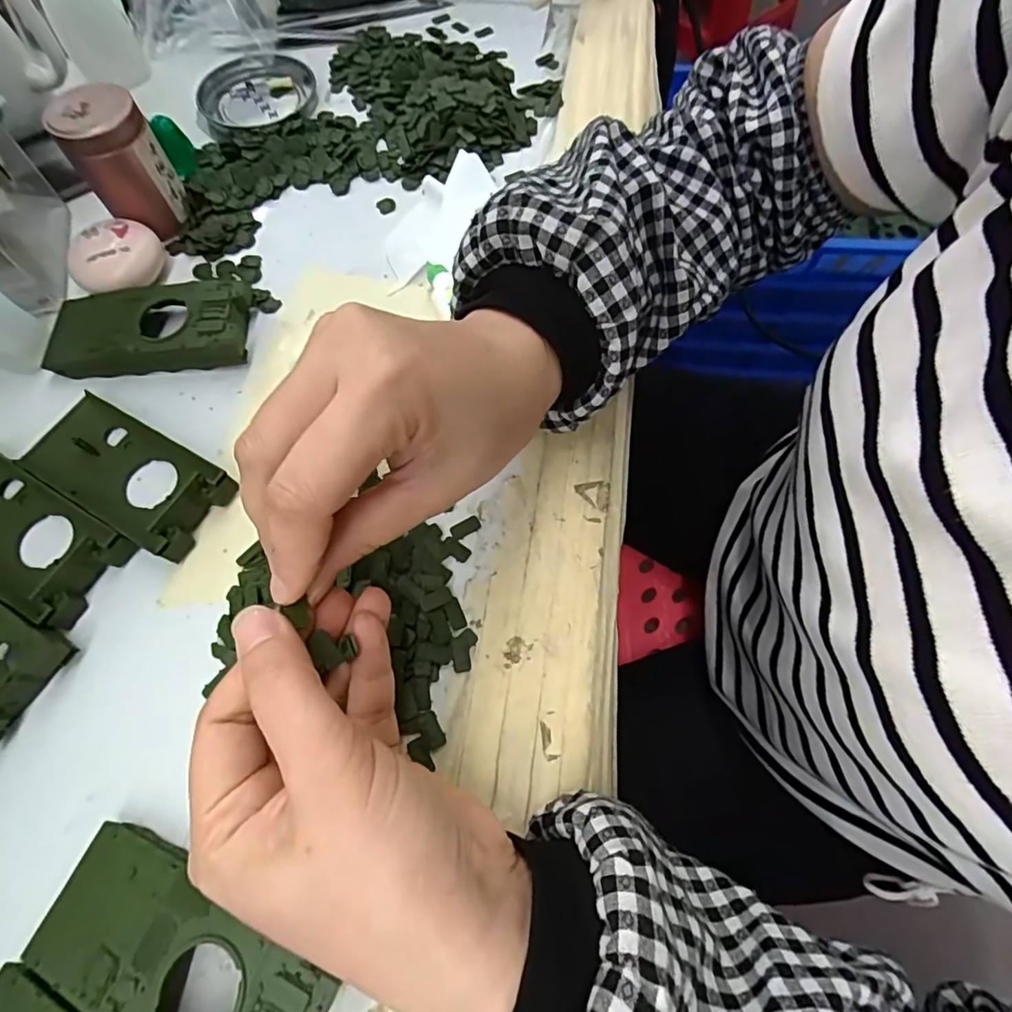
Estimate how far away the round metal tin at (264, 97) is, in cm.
38.3
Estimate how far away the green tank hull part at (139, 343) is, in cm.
29.1
